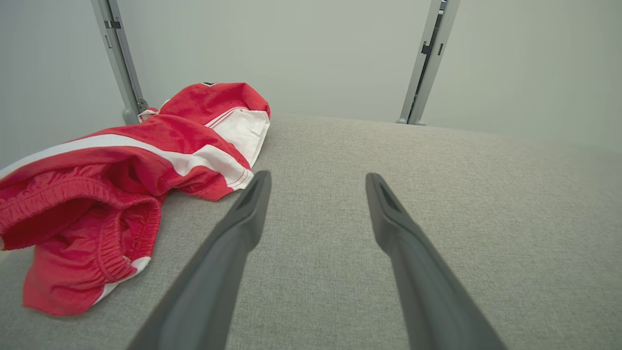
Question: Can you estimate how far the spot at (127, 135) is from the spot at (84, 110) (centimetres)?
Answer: 57.3 centimetres

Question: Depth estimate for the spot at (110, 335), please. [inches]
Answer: 6.5 inches

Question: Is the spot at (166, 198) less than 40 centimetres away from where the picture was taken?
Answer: yes

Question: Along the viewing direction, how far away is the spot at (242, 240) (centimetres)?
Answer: 7.5 centimetres

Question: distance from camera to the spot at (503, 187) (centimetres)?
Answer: 31.8 centimetres

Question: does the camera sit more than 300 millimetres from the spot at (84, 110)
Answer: yes

